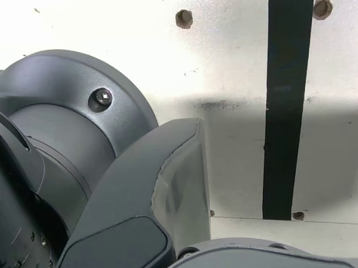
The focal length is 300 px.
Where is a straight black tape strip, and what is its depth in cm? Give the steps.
Position in the image: (288, 104)
Opposite edges: (266, 99), (303, 104)
Size in pixels = √((303 − 266)² + (104 − 99)²) = 37 px
Actual size ≈ 2.0 cm
Depth = focal length × actual size ÷ size in pixels = 300 × 2.0 ÷ 37 = 16.2 cm
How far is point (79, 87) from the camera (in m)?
0.158
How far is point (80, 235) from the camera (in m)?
0.073
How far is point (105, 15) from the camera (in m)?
0.151
